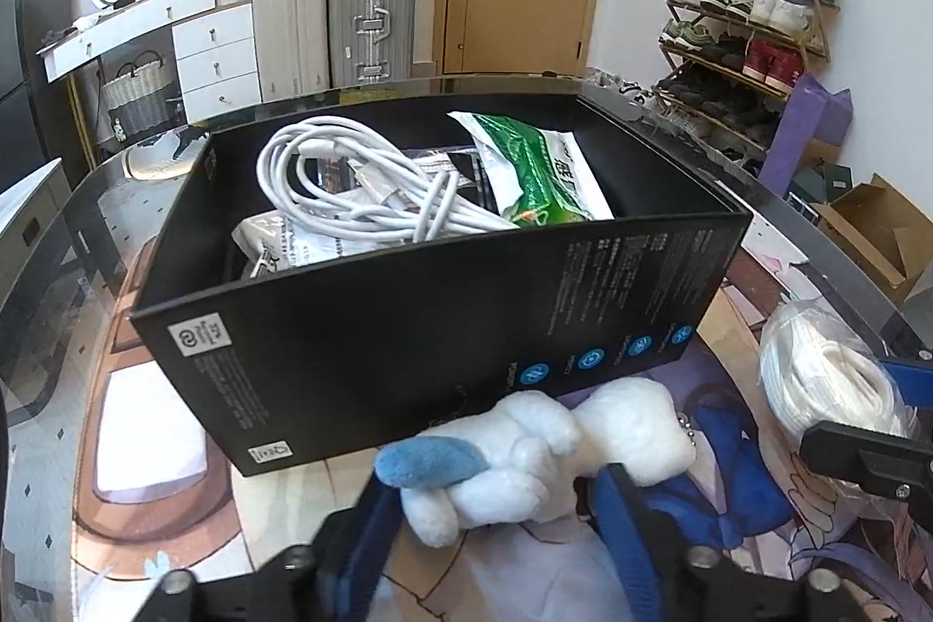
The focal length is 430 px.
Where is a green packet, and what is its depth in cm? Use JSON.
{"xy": [545, 191], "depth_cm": 15.3}
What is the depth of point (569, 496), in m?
0.120
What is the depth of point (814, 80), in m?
0.880
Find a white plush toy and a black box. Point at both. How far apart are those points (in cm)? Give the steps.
White plush toy: pixel (510, 462), depth ~ 10.9 cm
Black box: pixel (322, 360), depth ~ 9.9 cm
Difference across the image ~ 5.3 cm
Depth difference = 10.9 - 9.9 = 1.0 cm
Total distance = sqrt(difference across the image**2 + depth difference**2) = sqrt(5.3**2 + 1.0**2) = 5.4 cm
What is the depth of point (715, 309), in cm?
20.5
